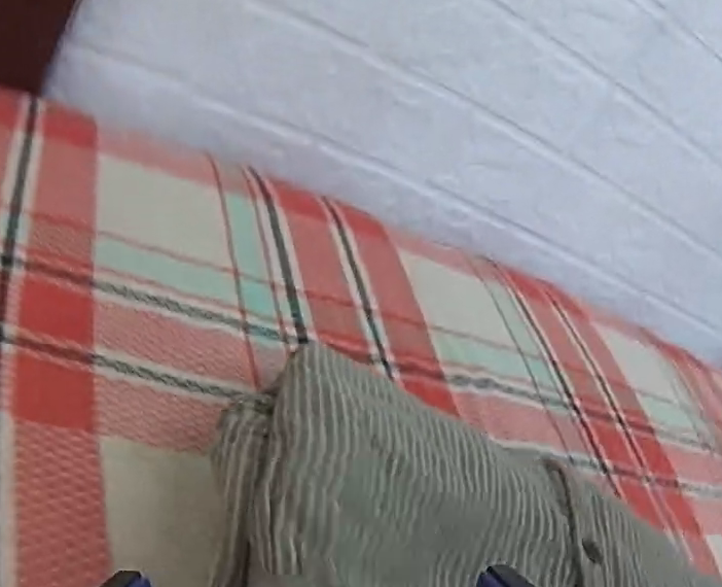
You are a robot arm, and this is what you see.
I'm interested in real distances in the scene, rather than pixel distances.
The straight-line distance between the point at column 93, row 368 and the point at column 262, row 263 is 15 centimetres.
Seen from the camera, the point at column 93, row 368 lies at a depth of 30 centimetres.
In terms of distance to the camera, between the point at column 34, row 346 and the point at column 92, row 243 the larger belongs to the point at column 92, row 243.
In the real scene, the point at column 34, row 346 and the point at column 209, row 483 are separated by 9 centimetres, point to point.
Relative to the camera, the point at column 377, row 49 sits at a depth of 53 centimetres.
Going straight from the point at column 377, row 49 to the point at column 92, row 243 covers 27 centimetres.
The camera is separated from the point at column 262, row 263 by 43 centimetres.
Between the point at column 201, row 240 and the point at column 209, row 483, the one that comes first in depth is the point at column 209, row 483.
